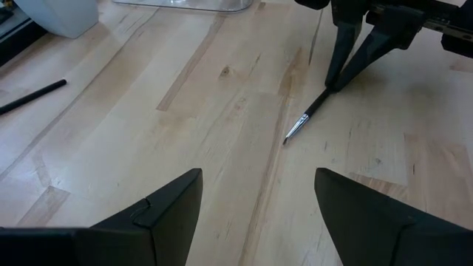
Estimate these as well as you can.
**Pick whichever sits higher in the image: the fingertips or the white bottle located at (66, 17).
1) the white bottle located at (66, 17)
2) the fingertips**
1

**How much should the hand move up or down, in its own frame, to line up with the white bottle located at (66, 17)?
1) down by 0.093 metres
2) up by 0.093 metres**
2

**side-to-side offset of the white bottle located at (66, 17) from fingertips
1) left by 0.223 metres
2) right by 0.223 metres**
1

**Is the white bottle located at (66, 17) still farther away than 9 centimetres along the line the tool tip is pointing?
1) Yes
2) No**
1

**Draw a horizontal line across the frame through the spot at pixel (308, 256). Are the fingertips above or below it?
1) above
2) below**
1

